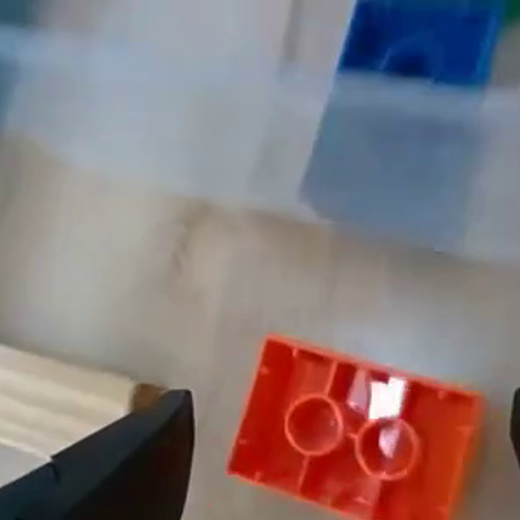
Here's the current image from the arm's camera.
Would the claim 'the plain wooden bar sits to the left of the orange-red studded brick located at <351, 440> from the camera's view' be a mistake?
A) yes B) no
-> B) no
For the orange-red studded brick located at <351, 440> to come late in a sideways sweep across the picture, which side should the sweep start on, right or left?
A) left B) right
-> A) left
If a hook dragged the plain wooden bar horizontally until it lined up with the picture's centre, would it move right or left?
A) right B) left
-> A) right
